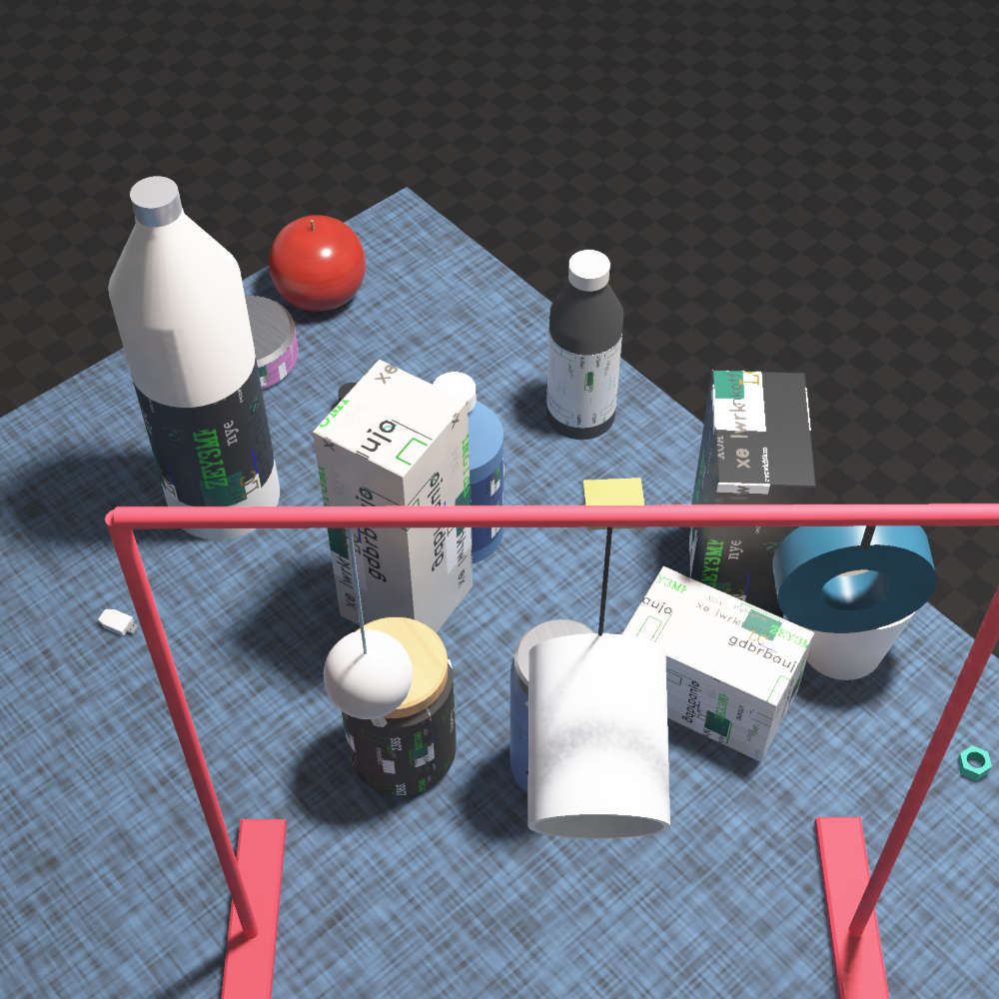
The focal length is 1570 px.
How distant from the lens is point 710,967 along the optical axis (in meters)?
1.000

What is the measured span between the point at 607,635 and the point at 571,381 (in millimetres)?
513

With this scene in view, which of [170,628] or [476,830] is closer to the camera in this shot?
[476,830]

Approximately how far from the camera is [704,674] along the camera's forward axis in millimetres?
1044

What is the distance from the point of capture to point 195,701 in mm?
1120

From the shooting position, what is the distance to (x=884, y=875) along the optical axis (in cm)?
92.6

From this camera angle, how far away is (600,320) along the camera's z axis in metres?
1.170

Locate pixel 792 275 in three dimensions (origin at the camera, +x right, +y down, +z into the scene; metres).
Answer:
(0.468, -0.358, 2.505)

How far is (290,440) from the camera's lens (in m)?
1.269

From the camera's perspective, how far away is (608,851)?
104.9 centimetres

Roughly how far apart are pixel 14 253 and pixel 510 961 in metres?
1.865

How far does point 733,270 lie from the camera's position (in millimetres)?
2512

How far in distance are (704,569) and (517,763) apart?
0.187 m

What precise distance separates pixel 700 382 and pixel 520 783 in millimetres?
1381

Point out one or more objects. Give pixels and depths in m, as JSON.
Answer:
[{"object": "bottle", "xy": [192, 360], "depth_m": 1.049}, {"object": "plug", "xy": [117, 622], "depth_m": 1.153}]

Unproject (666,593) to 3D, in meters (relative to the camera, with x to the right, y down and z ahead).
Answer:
(0.115, 0.065, 1.081)

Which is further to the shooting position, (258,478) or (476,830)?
(258,478)

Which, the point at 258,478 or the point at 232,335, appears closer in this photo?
the point at 232,335
